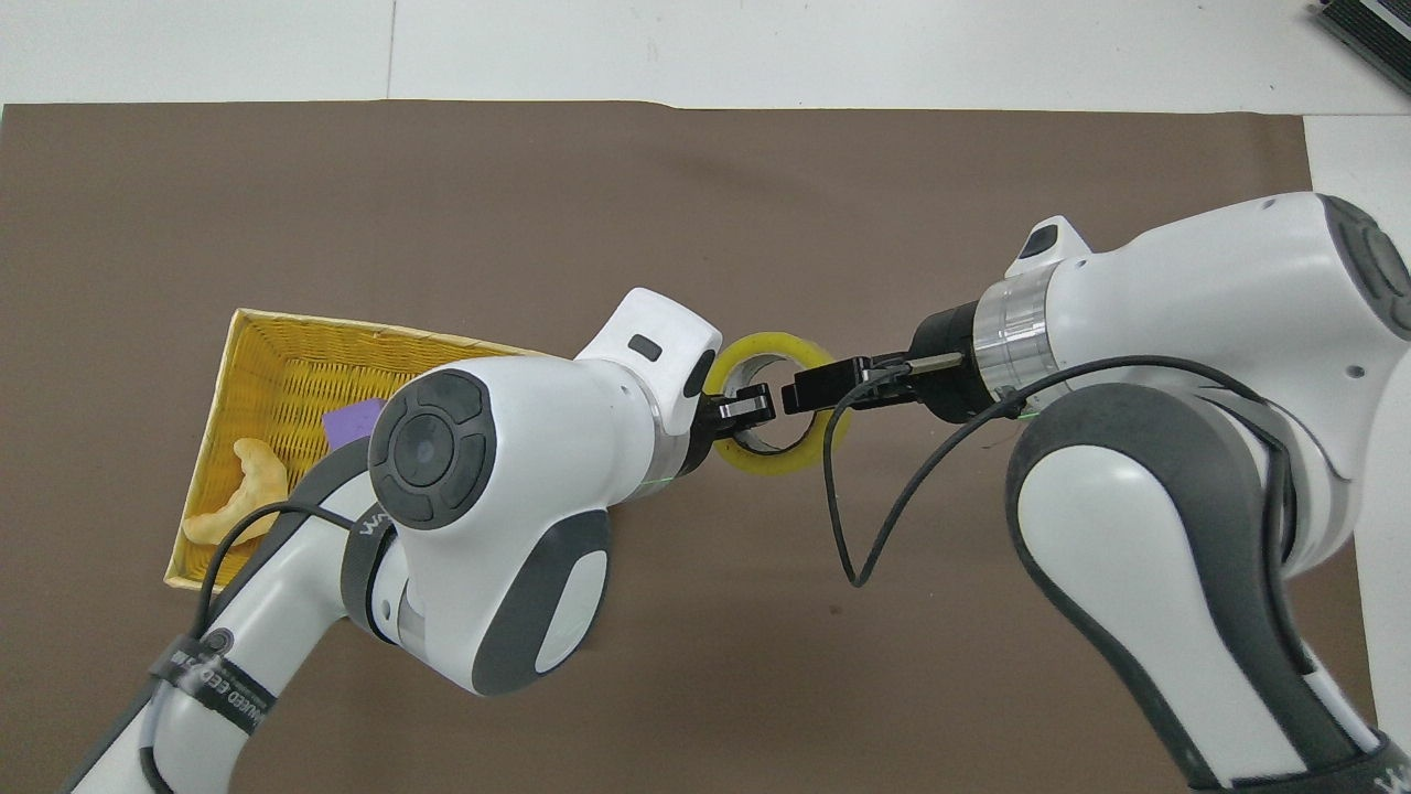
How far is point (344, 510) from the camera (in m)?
0.401
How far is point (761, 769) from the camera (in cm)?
82.3
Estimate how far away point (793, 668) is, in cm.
84.3
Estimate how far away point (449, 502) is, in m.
0.327
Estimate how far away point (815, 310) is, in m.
0.895
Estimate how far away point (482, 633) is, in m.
0.366
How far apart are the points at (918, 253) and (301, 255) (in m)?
0.735
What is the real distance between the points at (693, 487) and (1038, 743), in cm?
47.0
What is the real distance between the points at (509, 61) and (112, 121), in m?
0.493
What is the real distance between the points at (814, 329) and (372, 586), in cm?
61.2
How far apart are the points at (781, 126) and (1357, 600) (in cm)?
86.0
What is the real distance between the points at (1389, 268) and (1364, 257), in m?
0.020
